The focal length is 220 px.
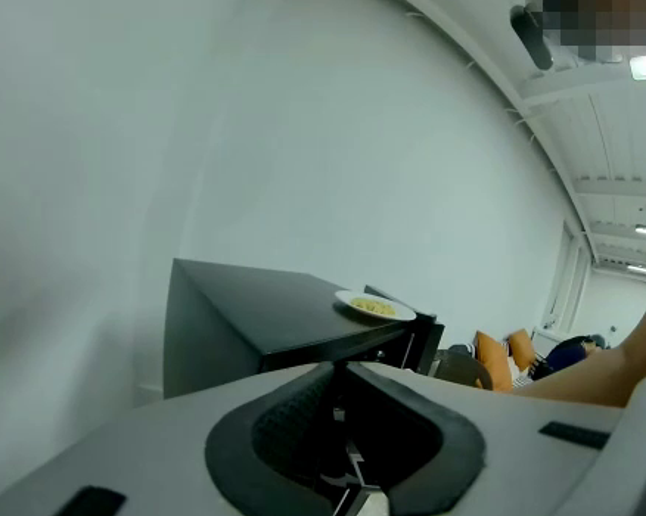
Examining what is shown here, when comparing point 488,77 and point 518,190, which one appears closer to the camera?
point 488,77

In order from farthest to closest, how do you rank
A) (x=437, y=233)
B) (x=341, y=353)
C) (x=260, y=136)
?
(x=437, y=233) > (x=260, y=136) > (x=341, y=353)

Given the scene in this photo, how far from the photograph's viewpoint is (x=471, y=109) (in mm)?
1192

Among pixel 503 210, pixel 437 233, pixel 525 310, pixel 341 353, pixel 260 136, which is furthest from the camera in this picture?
pixel 525 310

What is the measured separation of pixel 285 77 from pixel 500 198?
1708 millimetres

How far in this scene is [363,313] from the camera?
360 millimetres

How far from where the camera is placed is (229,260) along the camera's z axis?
839 mm

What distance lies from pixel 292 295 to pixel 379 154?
909 millimetres

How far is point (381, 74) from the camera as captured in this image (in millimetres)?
936

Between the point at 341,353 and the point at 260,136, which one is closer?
the point at 341,353

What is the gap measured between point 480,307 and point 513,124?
1.673 m

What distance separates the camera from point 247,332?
195mm

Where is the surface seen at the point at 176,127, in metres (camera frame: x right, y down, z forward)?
(-0.554, -0.483, 0.682)

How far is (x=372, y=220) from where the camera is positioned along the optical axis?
104.0 cm

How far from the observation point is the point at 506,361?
139.1 centimetres

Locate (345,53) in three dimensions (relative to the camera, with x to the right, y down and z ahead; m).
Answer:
(0.098, -1.006, 0.857)

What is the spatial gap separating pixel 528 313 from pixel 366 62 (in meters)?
2.915

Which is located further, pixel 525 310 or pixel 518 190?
pixel 525 310

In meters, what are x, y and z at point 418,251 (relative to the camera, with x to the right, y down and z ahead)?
(0.528, -0.036, 1.170)

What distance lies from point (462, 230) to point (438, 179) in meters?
0.391

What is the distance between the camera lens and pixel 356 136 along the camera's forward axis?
37.19 inches

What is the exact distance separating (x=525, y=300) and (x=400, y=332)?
2529 mm

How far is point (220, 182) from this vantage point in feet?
2.566
